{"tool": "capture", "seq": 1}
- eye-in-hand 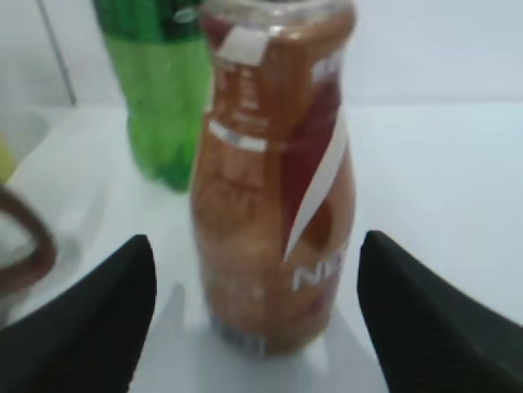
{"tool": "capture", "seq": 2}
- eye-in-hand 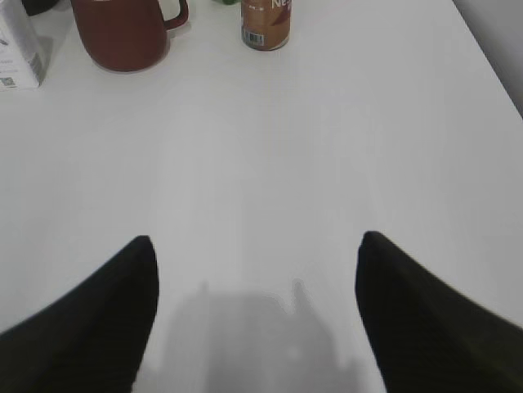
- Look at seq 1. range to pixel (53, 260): 9.9 inches
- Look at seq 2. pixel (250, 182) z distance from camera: 12.9 inches
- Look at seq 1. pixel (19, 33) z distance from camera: 15.1 inches
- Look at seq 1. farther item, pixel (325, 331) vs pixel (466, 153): Pixel (466, 153)
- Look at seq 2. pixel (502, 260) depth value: 11.2 inches
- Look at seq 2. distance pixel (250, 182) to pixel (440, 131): 7.0 inches
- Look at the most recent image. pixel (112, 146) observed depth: 13.8 inches
